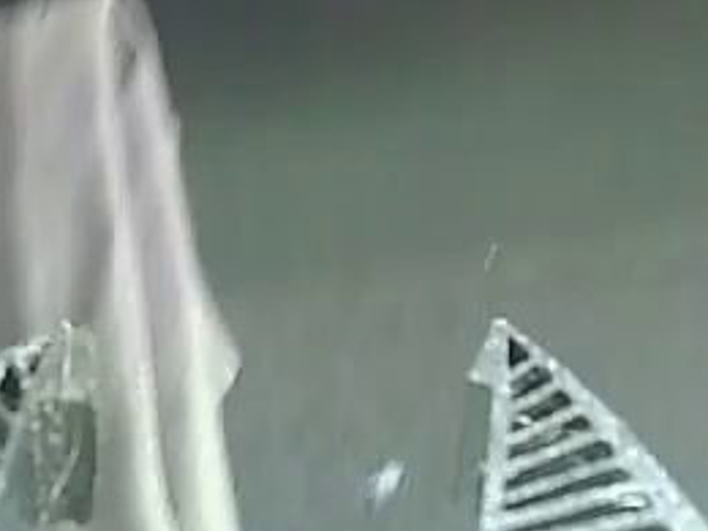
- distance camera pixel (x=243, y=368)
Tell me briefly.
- Roughly 26.9 cm from the viewpoint.
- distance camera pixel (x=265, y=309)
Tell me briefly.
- Roughly 27.7 cm from the viewpoint.
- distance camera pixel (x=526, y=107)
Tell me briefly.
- Roughly 32.8 cm from the viewpoint.
